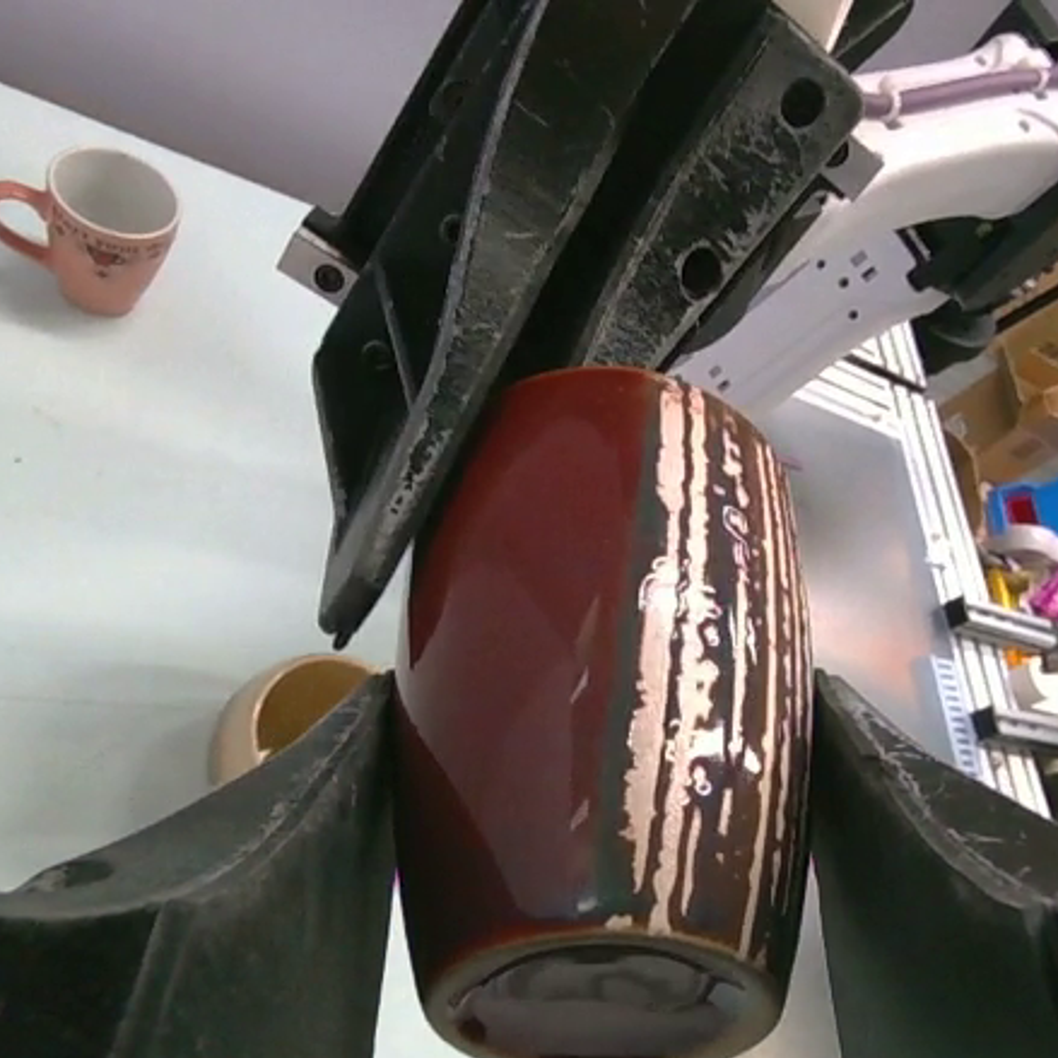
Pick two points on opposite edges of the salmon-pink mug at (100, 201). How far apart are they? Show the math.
Actual size ≈ 8.4 cm
Edge pixels: (45, 263), (138, 159)
Apparent size = √((138 − 45)² + (263 − 159)²) = 140 px
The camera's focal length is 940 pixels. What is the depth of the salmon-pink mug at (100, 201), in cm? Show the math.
Depth = focal length × actual size / apparent size = 940 × 8.4 / 140 = 56.4 cm
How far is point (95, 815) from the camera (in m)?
0.477
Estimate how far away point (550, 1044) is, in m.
0.119
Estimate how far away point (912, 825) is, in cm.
9.3
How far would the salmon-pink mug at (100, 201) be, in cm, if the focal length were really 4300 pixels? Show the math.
Depth = focal length × actual size / apparent size = 4300 × 8.4 / 140 = 258.0 cm
